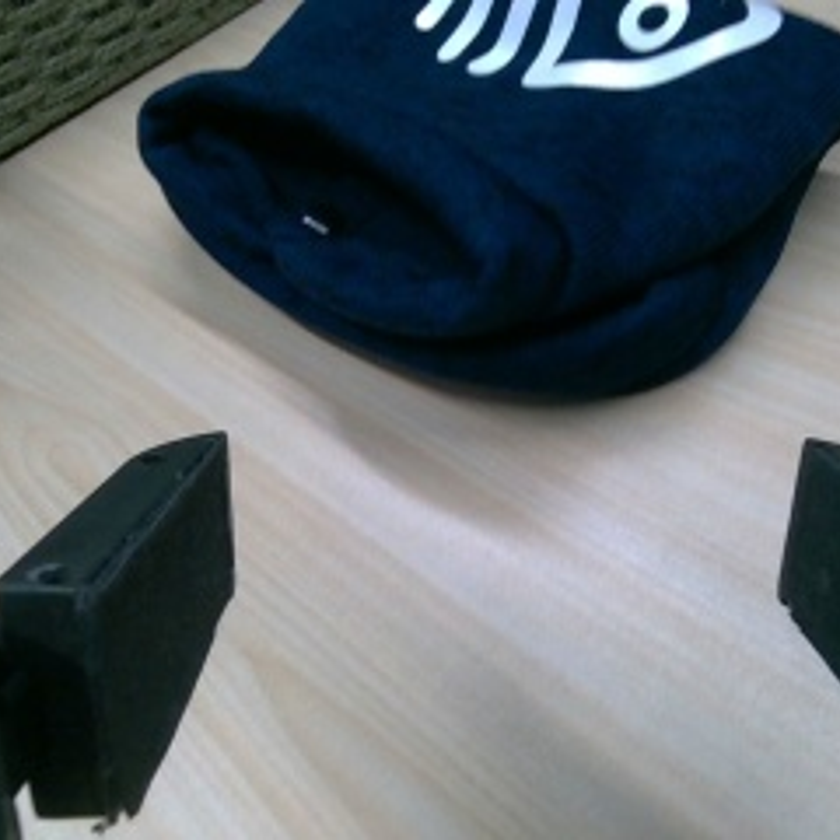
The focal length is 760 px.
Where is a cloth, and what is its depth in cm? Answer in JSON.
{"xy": [516, 166], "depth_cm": 18.7}
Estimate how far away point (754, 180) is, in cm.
18.7
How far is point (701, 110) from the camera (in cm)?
20.0
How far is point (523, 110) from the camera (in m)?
0.215
